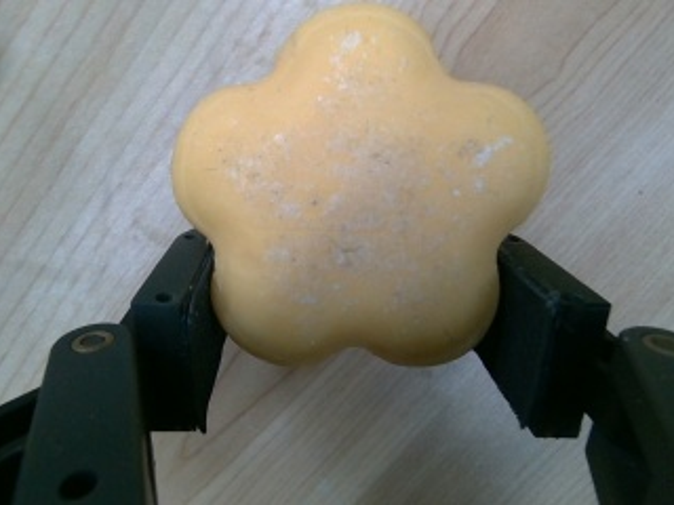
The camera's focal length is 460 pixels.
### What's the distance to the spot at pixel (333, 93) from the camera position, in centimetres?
6.9cm

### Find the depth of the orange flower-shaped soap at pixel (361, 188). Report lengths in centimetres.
7.0cm

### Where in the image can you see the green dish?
This photo doesn't show any green dish.

